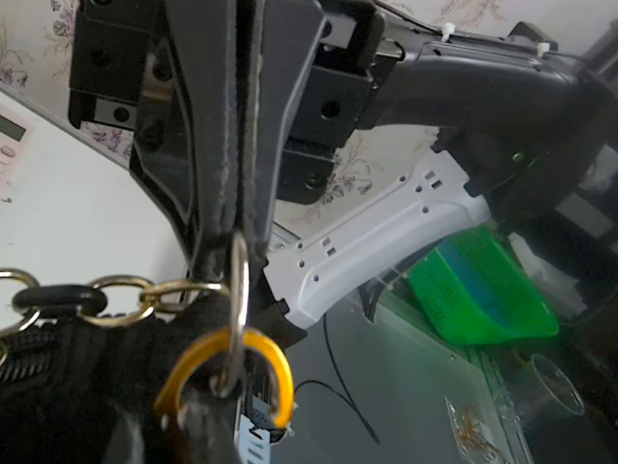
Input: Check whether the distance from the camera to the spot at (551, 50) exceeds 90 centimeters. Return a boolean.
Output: false
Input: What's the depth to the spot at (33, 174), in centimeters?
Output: 57.5 centimeters
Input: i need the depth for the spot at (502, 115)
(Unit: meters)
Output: 0.364 meters
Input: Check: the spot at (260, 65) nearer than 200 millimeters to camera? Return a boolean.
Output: true
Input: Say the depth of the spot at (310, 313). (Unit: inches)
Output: 20.4 inches
